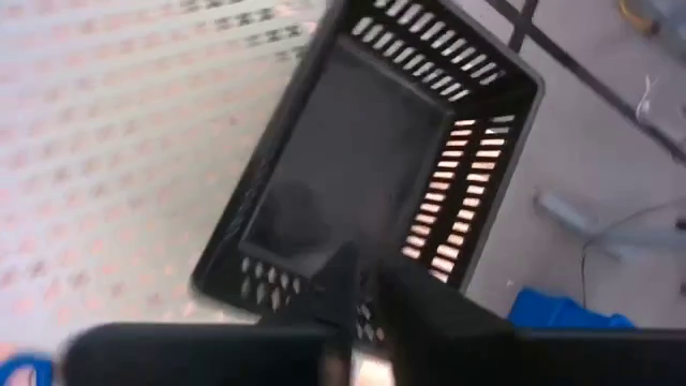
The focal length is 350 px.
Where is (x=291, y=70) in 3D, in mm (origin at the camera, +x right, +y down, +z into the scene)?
(-47, -121, 334)

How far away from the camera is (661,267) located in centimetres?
88.1

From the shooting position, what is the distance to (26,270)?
26.8cm

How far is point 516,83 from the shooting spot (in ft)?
0.597

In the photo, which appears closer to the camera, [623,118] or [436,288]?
[436,288]

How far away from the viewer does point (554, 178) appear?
747 mm

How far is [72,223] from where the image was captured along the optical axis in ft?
0.909

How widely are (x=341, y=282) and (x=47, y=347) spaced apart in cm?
32.3

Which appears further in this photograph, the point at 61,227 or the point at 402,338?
the point at 61,227

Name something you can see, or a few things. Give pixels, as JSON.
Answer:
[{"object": "small black mesh basket", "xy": [364, 161]}]

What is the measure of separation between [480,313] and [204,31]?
329mm

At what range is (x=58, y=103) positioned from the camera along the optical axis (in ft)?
0.890

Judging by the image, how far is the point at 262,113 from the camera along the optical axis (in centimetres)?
32.6

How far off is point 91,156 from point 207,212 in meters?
0.101

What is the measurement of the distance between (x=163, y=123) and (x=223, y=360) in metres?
0.308

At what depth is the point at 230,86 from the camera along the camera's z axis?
1.036 ft

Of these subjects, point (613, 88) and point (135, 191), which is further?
point (613, 88)

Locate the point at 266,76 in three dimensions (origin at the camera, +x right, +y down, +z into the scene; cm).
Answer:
(-6.9, -11.2, 32.7)
